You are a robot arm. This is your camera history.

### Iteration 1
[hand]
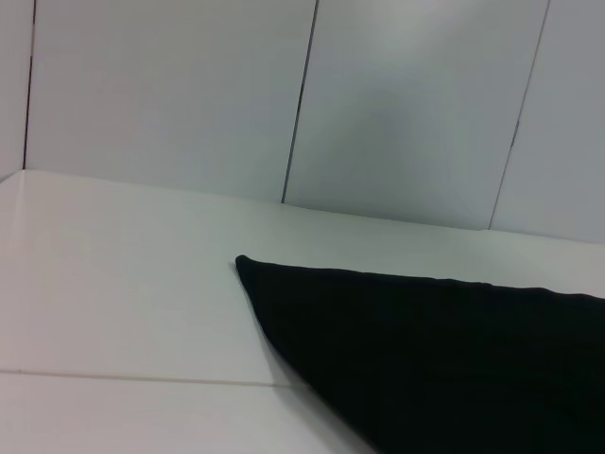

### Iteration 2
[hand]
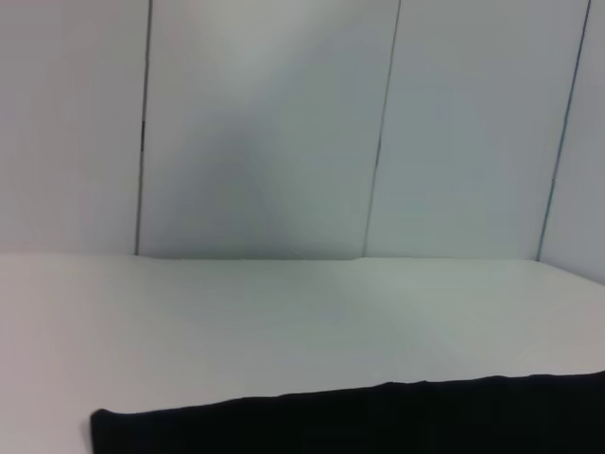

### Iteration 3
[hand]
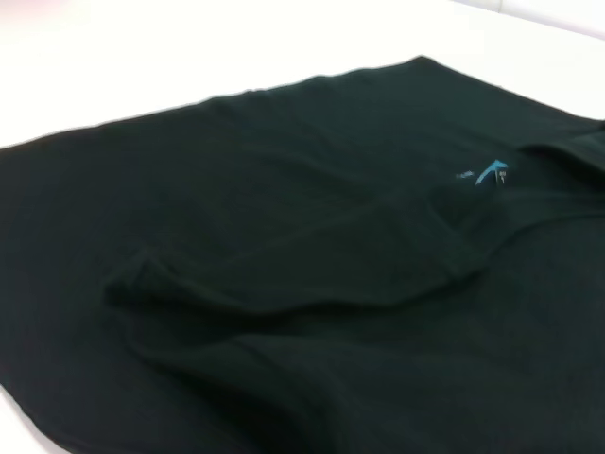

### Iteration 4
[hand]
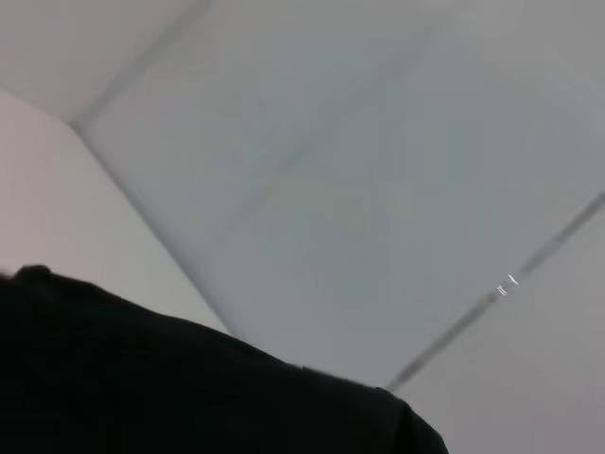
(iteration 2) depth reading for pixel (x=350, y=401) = 48 cm
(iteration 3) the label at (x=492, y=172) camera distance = 44 cm
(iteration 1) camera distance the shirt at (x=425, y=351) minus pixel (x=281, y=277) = -11 cm
